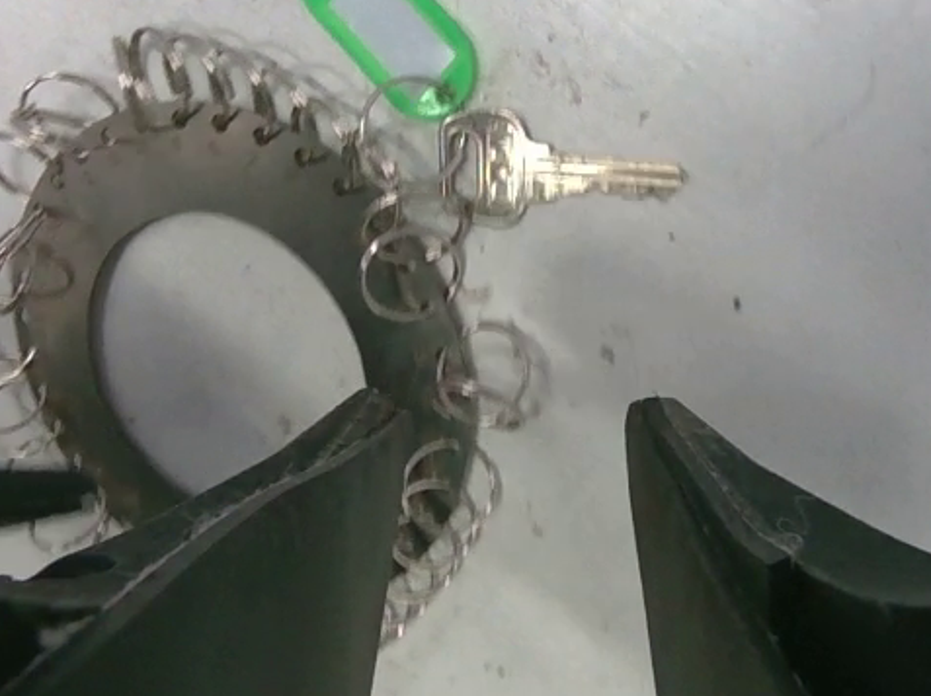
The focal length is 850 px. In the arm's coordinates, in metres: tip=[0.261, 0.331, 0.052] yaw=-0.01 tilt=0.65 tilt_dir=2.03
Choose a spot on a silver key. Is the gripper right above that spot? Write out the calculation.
Silver key: at (531, 174)
Going straight down, the gripper lands at: (576, 330)
Offset right in the image ≈ -0.010 m
Offset up in the image ≈ 0.034 m
Image right, in the arm's axes = (cos(yaw), sin(yaw)) = (cos(-0.01), sin(-0.01)) = (1.000, -0.010)
Image up, in the arm's axes = (-sin(yaw), cos(yaw)) = (0.010, 1.000)
Move = offset right × image right + offset up × image up = -0.010 × (1.000, -0.010) + 0.034 × (0.010, 1.000) = (-0.010, 0.034) m
New position = tip + move = (0.261, 0.331) + (-0.010, 0.034) = (0.251, 0.365) m
Length of the move = √((-0.010)² + 0.034²) = 0.035 m
Lined up (within 0.02 m)? 0.035 ≥ 0.02, so no
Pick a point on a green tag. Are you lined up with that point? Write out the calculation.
Green tag: at (377, 10)
Going straight down, the gripper lands at: (576, 330)
Offset right in the image ≈ -0.046 m
Offset up in the image ≈ 0.068 m
Image right, in the arm's axes = (cos(yaw), sin(yaw)) = (cos(-0.01), sin(-0.01)) = (1.000, -0.010)
Image up, in the arm's axes = (-sin(yaw), cos(yaw)) = (0.010, 1.000)
Move = offset right × image right + offset up × image up = -0.046 × (1.000, -0.010) + 0.068 × (0.010, 1.000) = (-0.045, 0.068) m
New position = tip + move = (0.261, 0.331) + (-0.045, 0.068) = (0.216, 0.399) m
Length of the move = √((-0.045)² + 0.068²) = 0.082 m
Lined up (within 0.02 m)? 0.082 ≥ 0.02, so no
